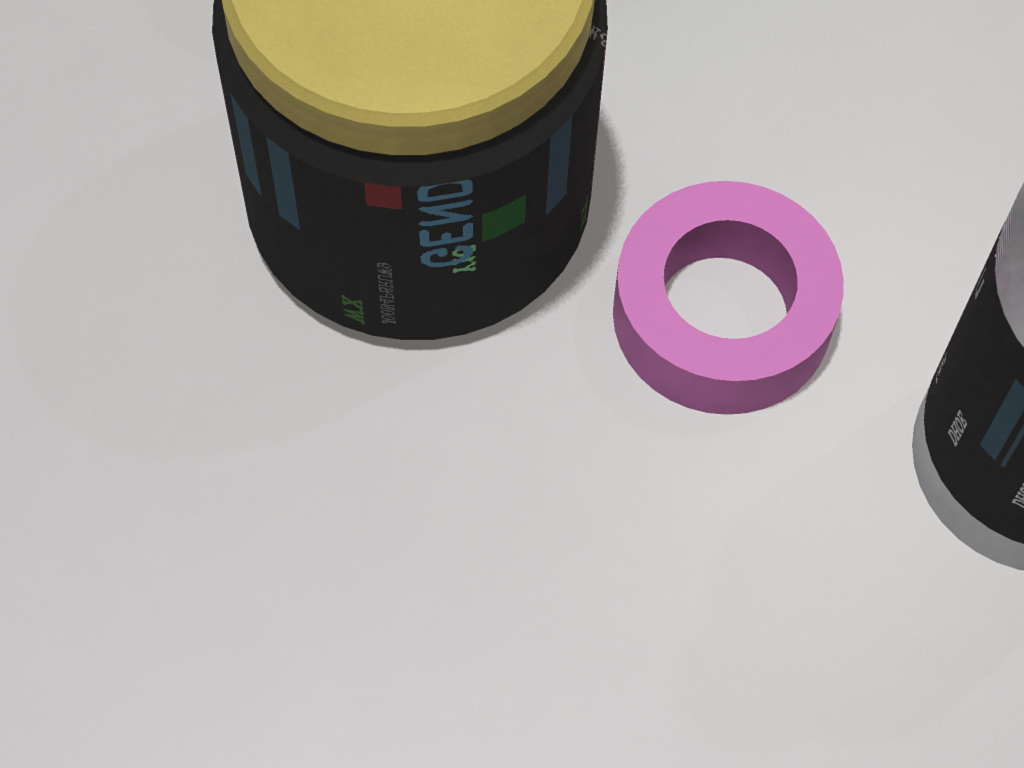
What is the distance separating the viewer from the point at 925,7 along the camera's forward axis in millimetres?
559

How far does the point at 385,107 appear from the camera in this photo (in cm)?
42.7

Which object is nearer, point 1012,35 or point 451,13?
point 451,13

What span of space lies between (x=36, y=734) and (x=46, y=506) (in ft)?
0.18

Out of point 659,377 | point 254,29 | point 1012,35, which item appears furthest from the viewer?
point 1012,35

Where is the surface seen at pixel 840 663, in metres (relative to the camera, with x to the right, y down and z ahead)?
(0.075, 0.064, 0.481)

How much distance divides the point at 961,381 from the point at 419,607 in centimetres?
13.3

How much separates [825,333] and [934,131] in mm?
79

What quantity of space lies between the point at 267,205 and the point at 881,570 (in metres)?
0.17

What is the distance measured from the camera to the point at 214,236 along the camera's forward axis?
526mm

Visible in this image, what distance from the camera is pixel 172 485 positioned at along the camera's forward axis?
49.7cm

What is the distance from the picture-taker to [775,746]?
0.47m

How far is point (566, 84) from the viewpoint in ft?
1.47

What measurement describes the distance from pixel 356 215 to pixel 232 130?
41mm

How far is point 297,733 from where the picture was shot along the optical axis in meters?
0.47

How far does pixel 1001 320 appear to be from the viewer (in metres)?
0.42

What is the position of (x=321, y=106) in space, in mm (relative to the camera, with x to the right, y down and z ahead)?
(-39, -56, 428)

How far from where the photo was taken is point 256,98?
0.45m

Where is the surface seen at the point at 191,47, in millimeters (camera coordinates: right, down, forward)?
(-84, -88, 550)

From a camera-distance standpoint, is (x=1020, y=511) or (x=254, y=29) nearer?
(x=254, y=29)

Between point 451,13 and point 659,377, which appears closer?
point 451,13

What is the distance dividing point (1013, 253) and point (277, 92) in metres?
0.15

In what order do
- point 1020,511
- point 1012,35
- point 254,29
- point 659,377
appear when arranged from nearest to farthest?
point 254,29
point 1020,511
point 659,377
point 1012,35
